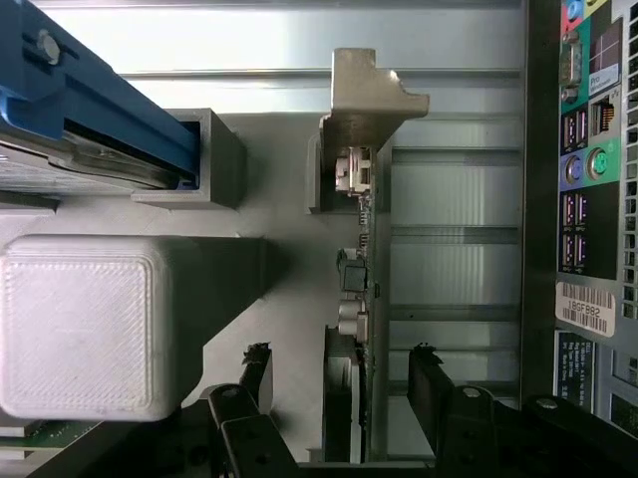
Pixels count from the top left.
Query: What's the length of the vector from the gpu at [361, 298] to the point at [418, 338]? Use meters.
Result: 0.091
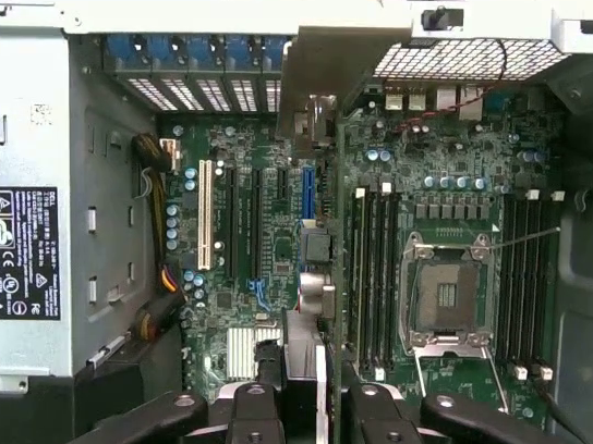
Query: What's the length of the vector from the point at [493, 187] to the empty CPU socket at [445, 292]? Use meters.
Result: 0.094
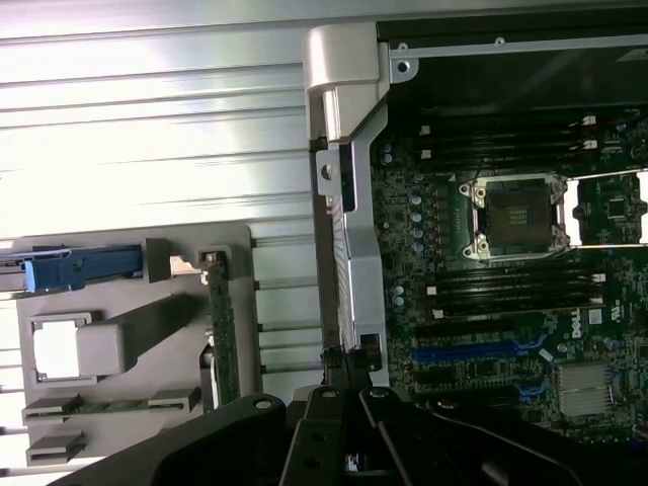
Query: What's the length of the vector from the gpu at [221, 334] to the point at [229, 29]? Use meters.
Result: 0.272
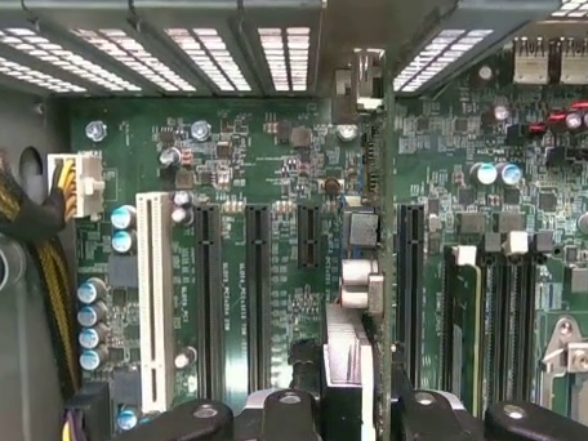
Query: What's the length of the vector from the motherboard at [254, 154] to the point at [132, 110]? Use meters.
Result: 0.052
